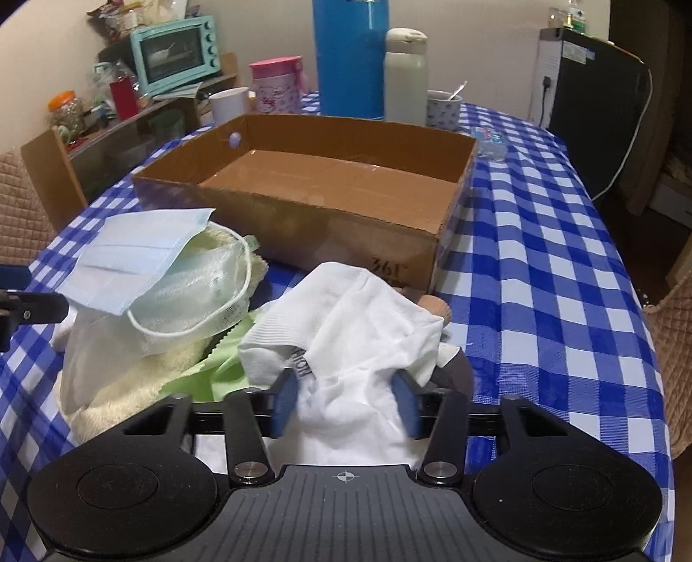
Using depth, how far is the white cloth at (x=358, y=328) from the empty cardboard box at (x=328, y=215)?
a. 8.7 centimeters b. 5.5 centimeters
a

Using depth, how far is pixel (x=201, y=302) from pixel (x=546, y=369)?
a. 22.0 centimeters b. 32.7 centimeters
a

Using depth, how far is pixel (x=403, y=378) from pixel (x=232, y=288)?
a. 10.2 centimeters b. 2.8 centimeters c. 4.3 centimeters d. 6.7 centimeters
a

